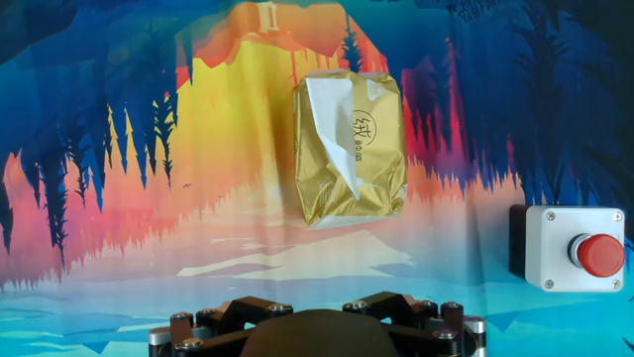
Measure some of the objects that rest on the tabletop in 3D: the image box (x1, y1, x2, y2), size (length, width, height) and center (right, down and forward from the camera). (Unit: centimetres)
- gold tissue pack: [293, 70, 407, 229]; [13.8, 9.8, 5.6]; [2.9, -2.7, 41.5] cm

